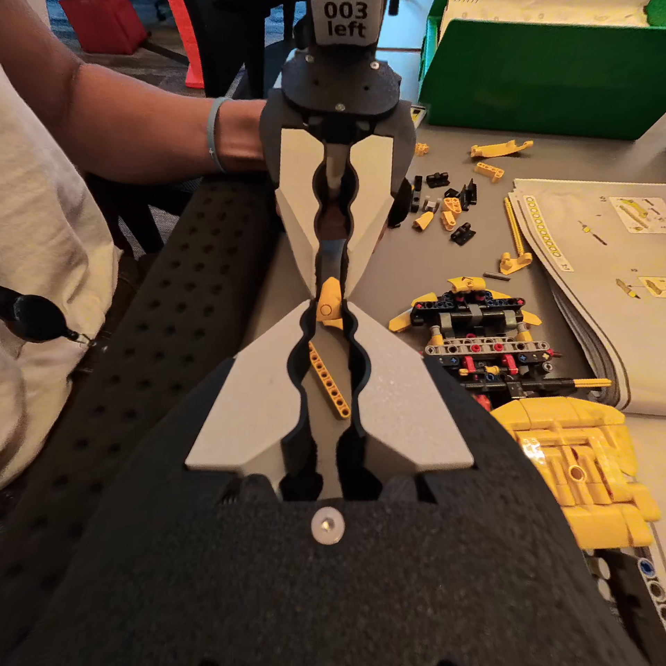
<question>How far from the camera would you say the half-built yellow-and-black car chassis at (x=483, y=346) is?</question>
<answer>Depth: 20.0 cm.</answer>
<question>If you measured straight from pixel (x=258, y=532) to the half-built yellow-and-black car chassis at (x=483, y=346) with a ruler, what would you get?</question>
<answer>~19.5 cm</answer>
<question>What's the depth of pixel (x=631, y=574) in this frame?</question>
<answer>The depth is 13.3 cm.</answer>
